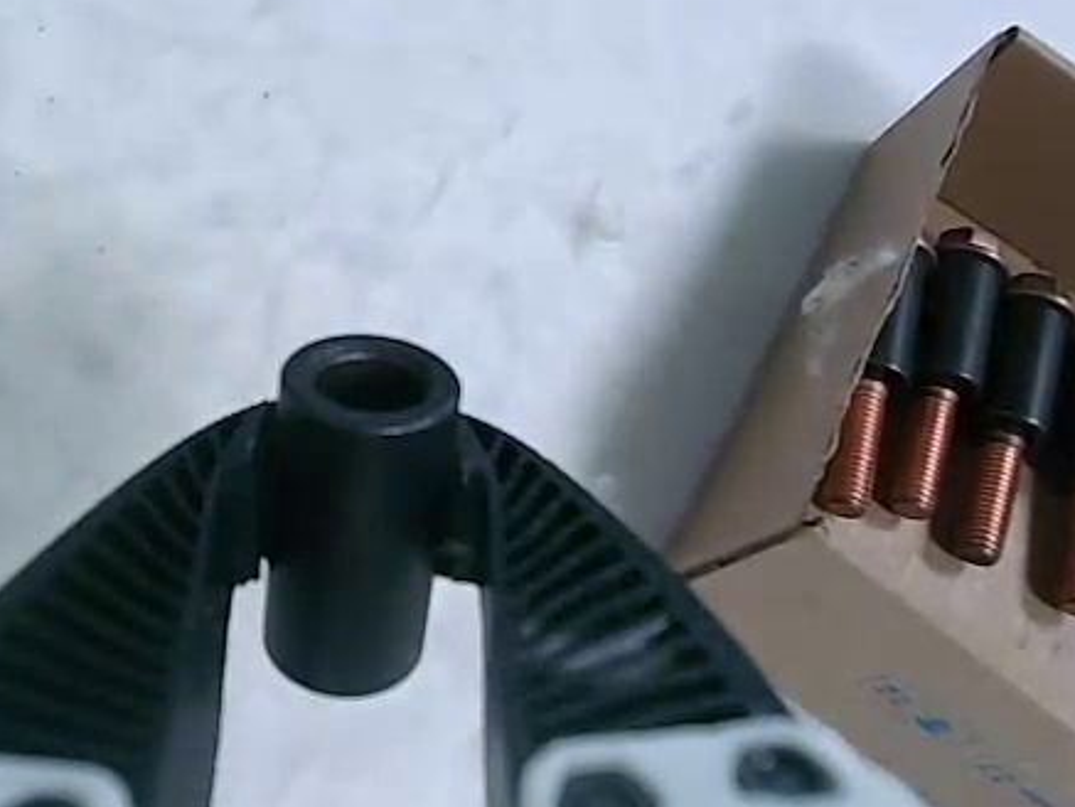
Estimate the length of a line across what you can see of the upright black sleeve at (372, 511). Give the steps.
Physical span ≈ 4.2 cm
Edge pixels: (365, 335), (380, 691)
Apparent span = √((380 - 365)² + (691 - 335)²) = 356 px
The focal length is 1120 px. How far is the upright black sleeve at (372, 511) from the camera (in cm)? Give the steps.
Distance = focal length · physical span / apparent span = 1120 · 4.2 / 356 = 13.2 cm
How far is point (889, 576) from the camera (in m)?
0.180
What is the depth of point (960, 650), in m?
0.180
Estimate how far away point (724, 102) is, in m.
0.286
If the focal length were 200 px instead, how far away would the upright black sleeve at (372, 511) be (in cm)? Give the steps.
Distance = focal length · physical span / apparent span = 200 · 4.2 / 356 = 2.4 cm
